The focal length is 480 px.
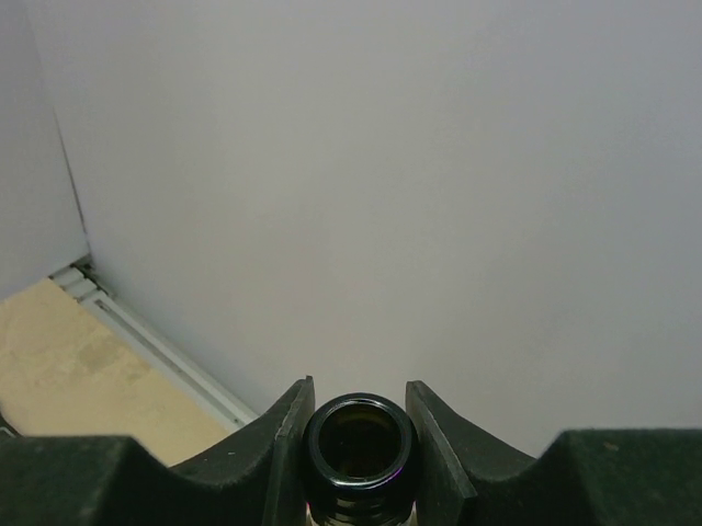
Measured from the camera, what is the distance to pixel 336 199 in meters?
0.354

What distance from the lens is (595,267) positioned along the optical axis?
260 millimetres

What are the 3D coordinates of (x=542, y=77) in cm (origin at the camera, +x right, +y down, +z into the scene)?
(9.4, -9.1, 22.9)

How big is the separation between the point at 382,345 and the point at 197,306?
0.883 ft

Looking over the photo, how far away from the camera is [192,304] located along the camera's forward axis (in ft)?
1.908

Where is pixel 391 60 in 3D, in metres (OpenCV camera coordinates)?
(0.023, -0.116, 0.273)

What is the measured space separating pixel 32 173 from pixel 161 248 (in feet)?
0.585

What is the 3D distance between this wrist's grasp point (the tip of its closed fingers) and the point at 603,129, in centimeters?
17.5

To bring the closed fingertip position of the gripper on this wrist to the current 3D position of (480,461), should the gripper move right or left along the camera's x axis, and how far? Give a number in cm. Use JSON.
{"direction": "right", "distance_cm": 1.8}

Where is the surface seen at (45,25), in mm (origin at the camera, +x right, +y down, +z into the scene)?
(-294, -229, 468)

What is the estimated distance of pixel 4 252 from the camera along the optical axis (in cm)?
59.3

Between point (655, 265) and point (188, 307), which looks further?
point (188, 307)

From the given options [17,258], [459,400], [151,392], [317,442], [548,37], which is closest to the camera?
[317,442]

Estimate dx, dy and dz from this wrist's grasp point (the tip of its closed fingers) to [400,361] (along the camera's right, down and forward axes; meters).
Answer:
(0.040, 0.046, 0.258)

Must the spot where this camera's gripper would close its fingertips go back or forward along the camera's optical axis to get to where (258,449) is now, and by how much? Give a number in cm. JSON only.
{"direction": "back", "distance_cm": 6.3}

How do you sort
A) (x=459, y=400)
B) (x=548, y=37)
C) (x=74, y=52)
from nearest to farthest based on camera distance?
(x=548, y=37), (x=459, y=400), (x=74, y=52)

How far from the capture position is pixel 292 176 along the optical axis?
370mm

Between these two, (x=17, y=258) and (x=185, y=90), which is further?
(x=17, y=258)

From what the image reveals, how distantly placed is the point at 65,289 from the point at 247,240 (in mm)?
362

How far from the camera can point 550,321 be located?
0.970ft

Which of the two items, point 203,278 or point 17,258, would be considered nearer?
point 203,278

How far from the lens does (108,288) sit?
27.61 inches

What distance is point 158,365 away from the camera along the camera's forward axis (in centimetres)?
60.5

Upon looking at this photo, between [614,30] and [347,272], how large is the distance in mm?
246

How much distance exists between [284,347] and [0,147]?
0.377 m

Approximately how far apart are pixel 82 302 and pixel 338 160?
0.485 meters

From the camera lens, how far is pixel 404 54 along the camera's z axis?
26.6 cm
